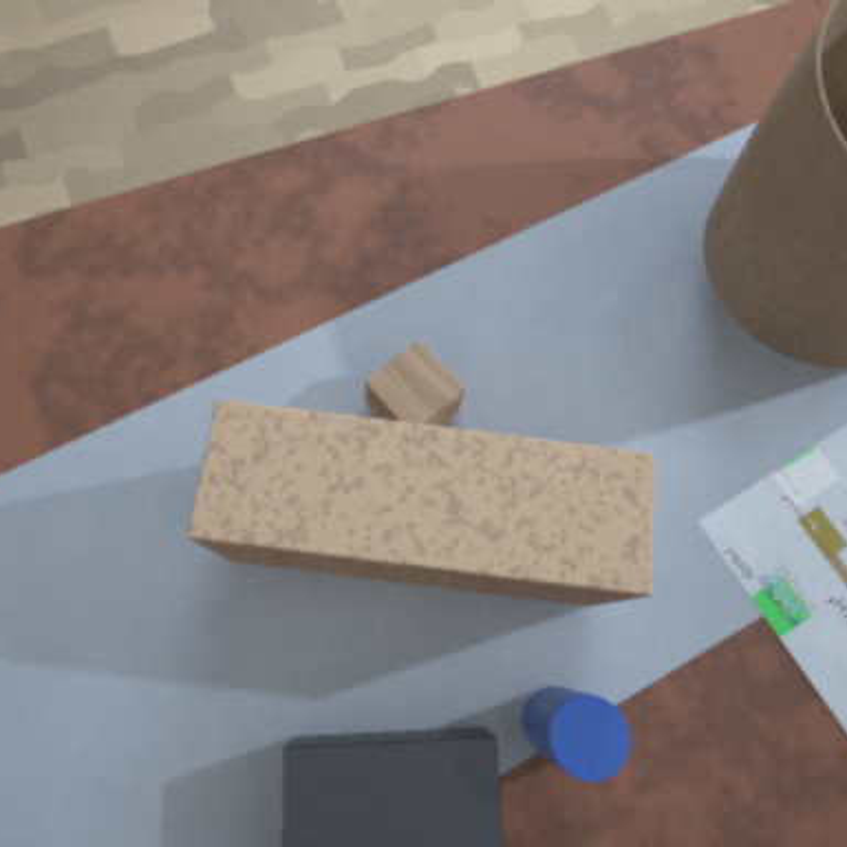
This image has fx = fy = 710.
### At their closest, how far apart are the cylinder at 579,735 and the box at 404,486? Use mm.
40 millimetres

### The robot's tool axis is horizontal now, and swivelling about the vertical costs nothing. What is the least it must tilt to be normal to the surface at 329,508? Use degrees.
90°

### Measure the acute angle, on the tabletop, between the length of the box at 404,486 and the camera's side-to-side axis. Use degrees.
6°

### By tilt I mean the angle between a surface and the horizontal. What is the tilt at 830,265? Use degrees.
86°

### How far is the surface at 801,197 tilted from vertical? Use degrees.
3°

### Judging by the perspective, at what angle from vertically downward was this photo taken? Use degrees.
17°

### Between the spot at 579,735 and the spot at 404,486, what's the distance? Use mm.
125 millimetres

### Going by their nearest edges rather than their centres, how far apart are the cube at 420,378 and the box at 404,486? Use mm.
11 millimetres

